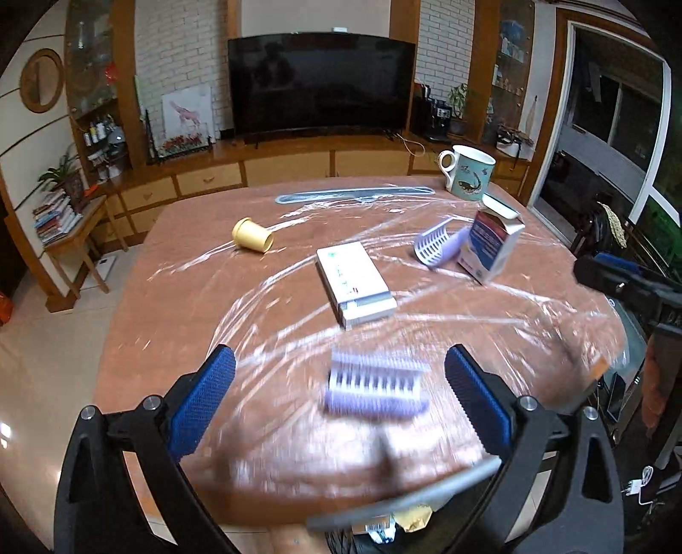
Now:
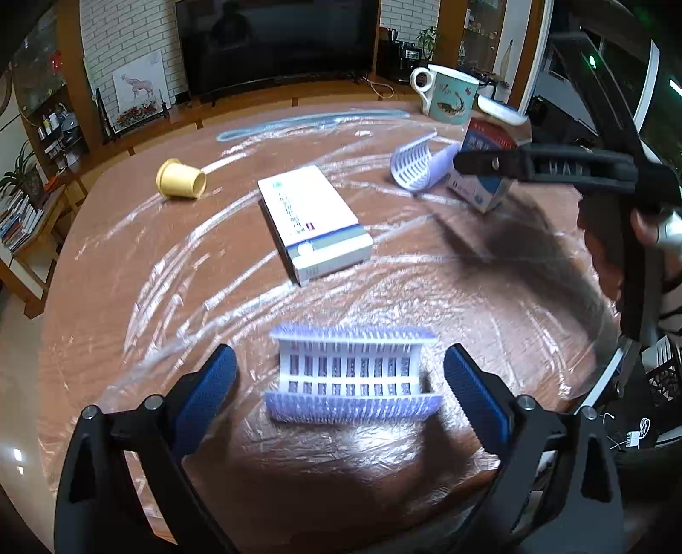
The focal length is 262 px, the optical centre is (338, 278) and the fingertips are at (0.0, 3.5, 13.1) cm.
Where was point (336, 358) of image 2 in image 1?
[366, 376]
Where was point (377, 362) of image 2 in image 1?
[392, 380]
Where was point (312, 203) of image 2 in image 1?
[357, 272]
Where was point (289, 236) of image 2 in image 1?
[341, 295]
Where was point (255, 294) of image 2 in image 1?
[314, 331]
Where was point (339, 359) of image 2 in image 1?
[368, 377]
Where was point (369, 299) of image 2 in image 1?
[391, 342]
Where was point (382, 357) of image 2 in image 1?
[396, 378]
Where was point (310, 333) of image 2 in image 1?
[352, 358]
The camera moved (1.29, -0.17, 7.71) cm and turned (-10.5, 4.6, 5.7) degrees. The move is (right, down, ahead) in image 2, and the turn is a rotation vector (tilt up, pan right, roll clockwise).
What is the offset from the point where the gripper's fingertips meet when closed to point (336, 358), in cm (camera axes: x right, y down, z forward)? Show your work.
Same point in image 1: (366, 376)
Lens distortion: too large to triangulate
Depth by eye ~ 12.5 cm
Right of the camera = (x - centre x) * depth / focal length = (336 - 338) * 12.5 / 262 = -0.1 cm
Down from the camera = (y - centre y) * depth / focal length = (358 - 278) * 12.5 / 262 = 3.8 cm
Offset = (right, down, depth) - fingertips = (-0.1, 3.8, 12.5) - (0.0, 3.5, 13.1) = (-0.1, 0.3, -0.6) cm
Would closing now pinch that exact spot? yes
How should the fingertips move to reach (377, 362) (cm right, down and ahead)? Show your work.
Same point in image 1: (392, 380)
Lens distortion: too large to triangulate
Depth by eye ~ 12.5 cm
Right of the camera ~ 2.0 cm
Down from the camera ~ 4.1 cm
Offset = (right, down, depth) - fingertips = (2.0, 4.1, 12.5) - (0.0, 3.5, 13.1) = (2.0, 0.6, -0.6) cm
Would closing now pinch that exact spot? yes
